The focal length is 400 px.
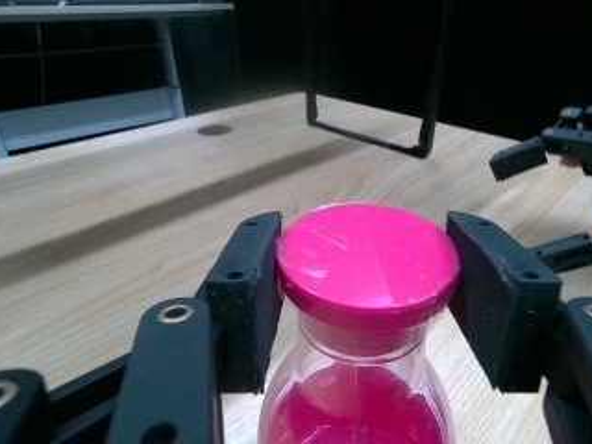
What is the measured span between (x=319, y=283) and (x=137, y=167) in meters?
0.438

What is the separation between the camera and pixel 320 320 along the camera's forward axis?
0.235 feet

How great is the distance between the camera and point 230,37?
2.130 m

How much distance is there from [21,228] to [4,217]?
33mm

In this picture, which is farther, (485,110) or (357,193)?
(485,110)

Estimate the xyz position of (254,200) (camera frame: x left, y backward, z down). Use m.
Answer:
(0.038, -0.385, -0.020)

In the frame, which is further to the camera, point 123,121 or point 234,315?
point 123,121

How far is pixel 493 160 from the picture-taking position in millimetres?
308

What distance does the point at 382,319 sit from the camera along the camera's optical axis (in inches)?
2.66

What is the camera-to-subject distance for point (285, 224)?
343mm

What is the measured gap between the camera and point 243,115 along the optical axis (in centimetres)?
64.0

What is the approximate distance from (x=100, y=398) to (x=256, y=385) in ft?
0.087

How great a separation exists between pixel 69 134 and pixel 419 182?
5.849ft

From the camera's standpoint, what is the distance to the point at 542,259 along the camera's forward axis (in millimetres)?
232

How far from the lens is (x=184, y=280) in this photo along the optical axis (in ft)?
0.930

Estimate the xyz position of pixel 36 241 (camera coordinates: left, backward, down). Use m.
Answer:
(0.207, -0.335, 0.015)

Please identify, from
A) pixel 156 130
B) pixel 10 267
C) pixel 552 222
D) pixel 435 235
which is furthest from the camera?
pixel 156 130

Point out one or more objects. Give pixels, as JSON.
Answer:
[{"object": "clear bottle", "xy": [357, 407]}]
